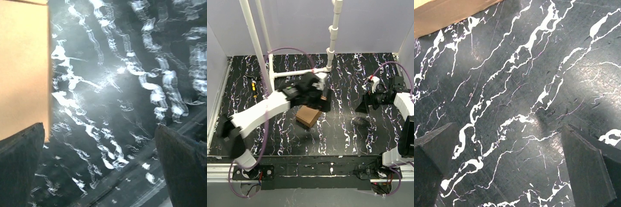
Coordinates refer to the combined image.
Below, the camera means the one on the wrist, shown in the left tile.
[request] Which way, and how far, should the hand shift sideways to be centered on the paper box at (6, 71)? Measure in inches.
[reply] I'd say 4.4in left.
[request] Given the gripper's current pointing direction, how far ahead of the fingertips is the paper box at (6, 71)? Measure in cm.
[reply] About 9.3cm.
